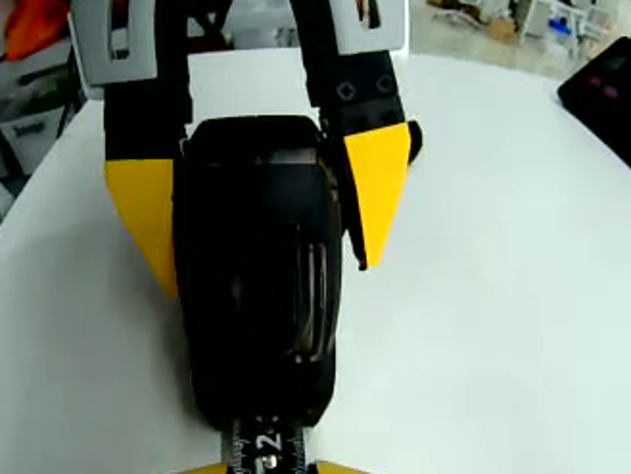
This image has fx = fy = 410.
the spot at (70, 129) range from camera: 308 mm
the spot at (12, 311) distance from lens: 164 mm
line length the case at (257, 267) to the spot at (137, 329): 95 mm
